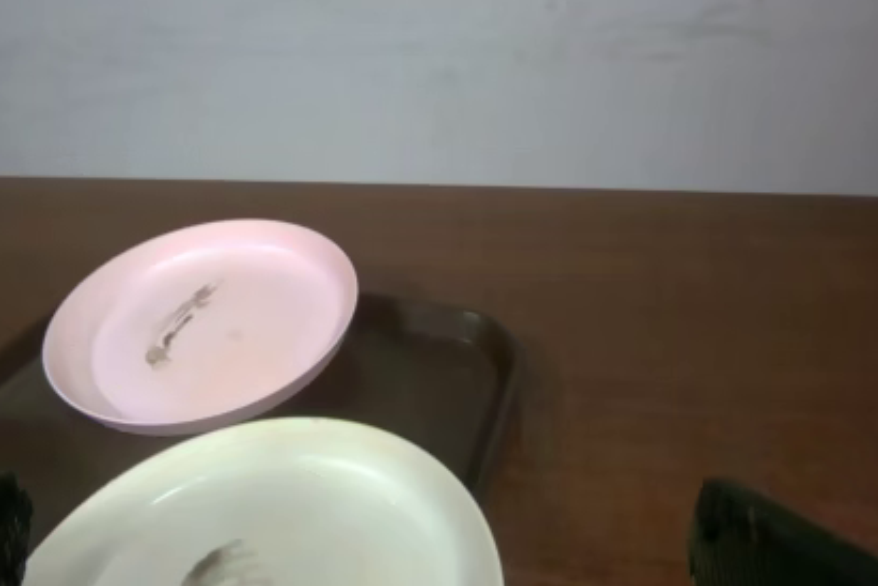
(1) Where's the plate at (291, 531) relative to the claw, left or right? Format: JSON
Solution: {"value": "left"}
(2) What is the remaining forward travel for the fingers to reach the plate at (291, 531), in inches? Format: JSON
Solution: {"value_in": 6.1}
